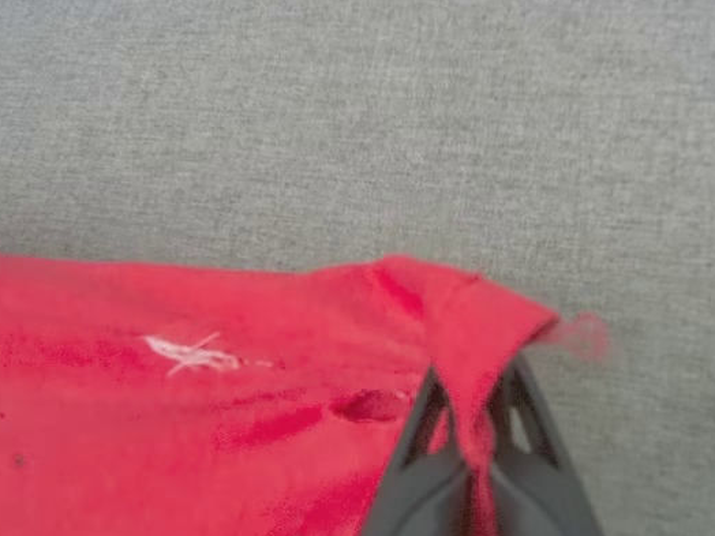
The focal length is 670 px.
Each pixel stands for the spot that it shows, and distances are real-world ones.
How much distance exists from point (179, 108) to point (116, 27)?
0.156ft

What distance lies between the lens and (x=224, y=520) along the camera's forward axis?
17.1 cm

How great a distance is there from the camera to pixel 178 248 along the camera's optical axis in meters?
0.206

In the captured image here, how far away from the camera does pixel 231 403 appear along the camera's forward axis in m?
0.179

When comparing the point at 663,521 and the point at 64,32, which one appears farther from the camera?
the point at 64,32

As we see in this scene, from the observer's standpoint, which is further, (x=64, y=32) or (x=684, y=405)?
(x=64, y=32)

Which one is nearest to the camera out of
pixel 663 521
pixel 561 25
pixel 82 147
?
pixel 663 521

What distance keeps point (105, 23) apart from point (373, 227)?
133mm

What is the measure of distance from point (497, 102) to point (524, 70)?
0.012 metres

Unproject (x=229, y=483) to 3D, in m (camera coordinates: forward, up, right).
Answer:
(0.174, -0.055, -0.032)

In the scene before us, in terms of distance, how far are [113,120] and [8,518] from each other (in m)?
0.124

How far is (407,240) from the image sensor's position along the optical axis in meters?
0.180

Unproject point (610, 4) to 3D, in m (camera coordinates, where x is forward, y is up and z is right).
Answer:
(0.185, 0.075, 0.071)

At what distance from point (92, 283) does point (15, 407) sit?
0.136 feet

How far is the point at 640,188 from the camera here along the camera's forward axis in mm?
163

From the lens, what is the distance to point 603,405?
14.9 cm

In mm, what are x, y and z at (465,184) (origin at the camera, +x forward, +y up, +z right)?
(180, 23, 29)

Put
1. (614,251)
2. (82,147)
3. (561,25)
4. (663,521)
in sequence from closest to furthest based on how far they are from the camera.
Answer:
(663,521), (614,251), (561,25), (82,147)

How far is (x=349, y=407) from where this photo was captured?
0.167 metres

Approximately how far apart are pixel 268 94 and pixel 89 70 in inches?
2.79

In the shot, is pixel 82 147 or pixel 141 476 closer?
pixel 141 476

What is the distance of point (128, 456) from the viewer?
7.36 inches

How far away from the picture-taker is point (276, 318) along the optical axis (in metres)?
0.178
